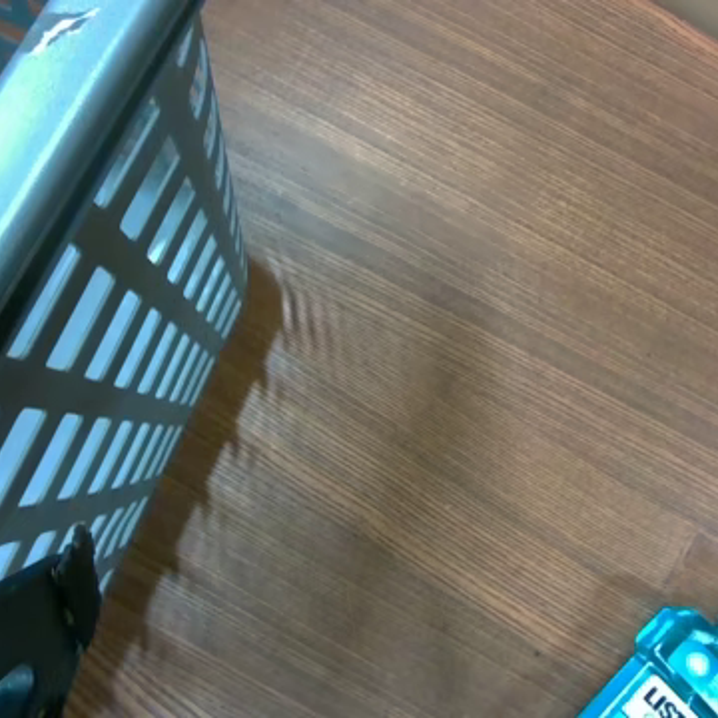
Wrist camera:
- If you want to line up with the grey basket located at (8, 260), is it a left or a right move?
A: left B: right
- A
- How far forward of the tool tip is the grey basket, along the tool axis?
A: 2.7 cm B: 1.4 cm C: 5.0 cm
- B
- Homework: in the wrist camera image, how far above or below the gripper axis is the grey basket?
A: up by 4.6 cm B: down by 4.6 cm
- A
